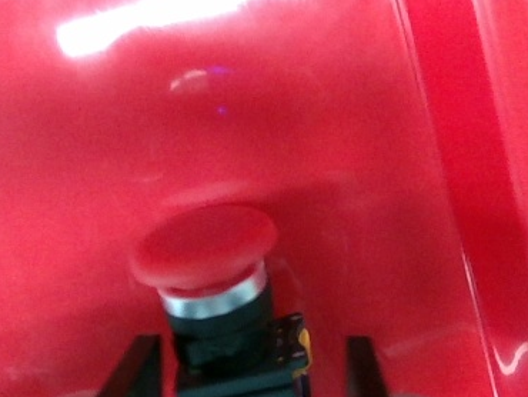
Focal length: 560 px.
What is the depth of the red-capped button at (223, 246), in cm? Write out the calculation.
Physical span ≈ 3.6 cm
Edges: (136, 252), (273, 243)
Apparent span = √((273 − 136)² + (252 − 243)²) = 137 px
Depth = focal length × physical span / apparent span = 560 × 3.6 / 137 = 14.7 cm
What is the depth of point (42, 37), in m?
0.152
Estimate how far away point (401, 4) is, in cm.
15.9
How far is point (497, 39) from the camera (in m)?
0.137
